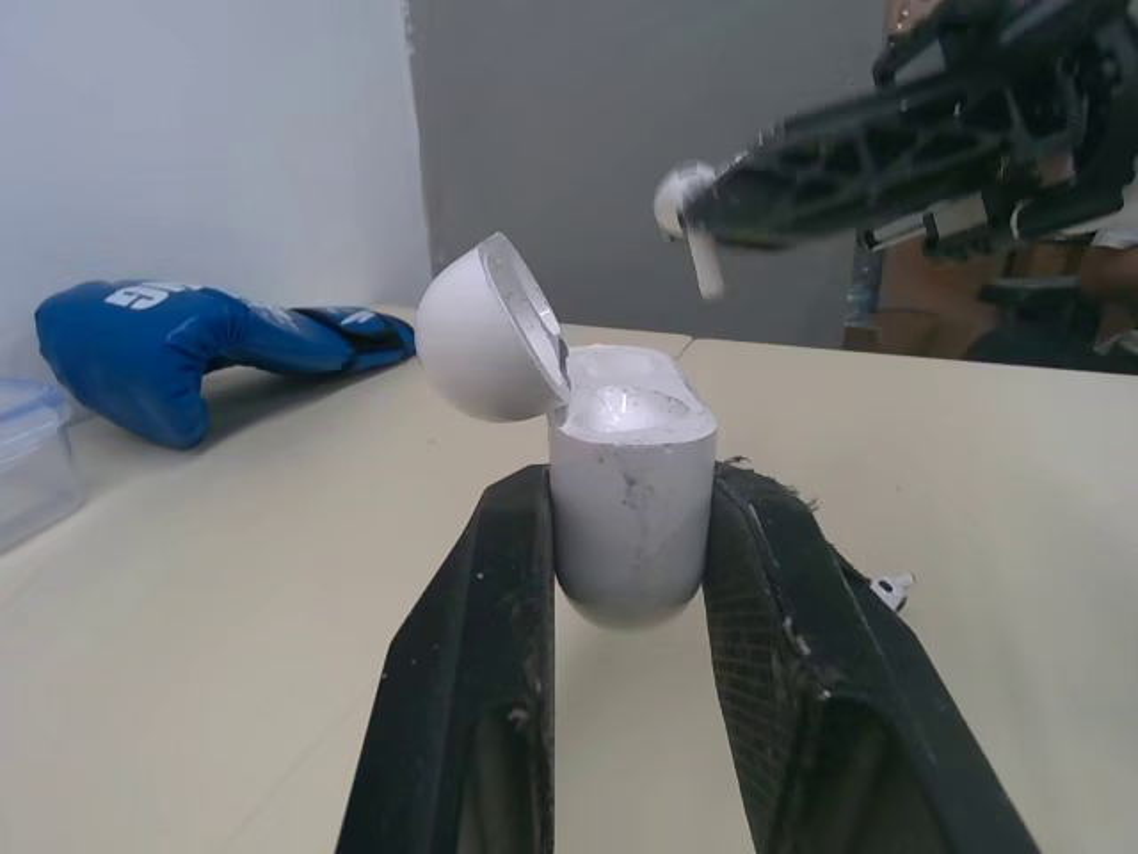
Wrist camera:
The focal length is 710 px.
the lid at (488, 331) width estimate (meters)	0.02
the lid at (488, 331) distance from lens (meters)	0.09
